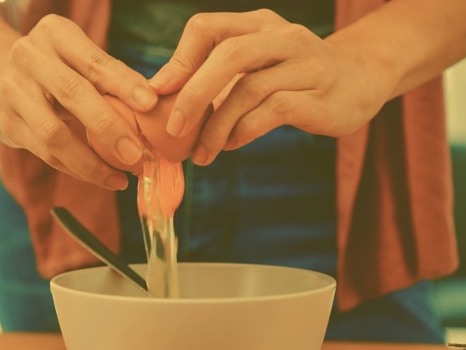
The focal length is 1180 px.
From where this photo was taken, how far away is the cracked eggshell at (151, 132)?
1: 23.8 inches
2: 34.5 inches
Answer:
1
Could you estimate how far point (282, 257) is from the camera?
1: 32.5 inches
2: 49.0 inches
3: 21.5 inches
4: 14.3 inches
Answer:
1
Tell me how far it is between the cracked eggshell at (151, 132) and point (193, 212).
1: 29.9 inches
2: 15.5 inches
3: 8.1 inches
4: 57.5 inches
Answer:
3
Is point (126, 99) out past 32 inches from the camera?
1: No
2: Yes
Answer:
1
Is point (36, 176) less than 20 inches away from where the picture was taken?
1: No
2: Yes
Answer:
1
What's the range from the camera to point (193, 212)?
1: 52.3 inches
2: 31.5 inches
3: 11.4 inches
4: 18.9 inches
Answer:
2
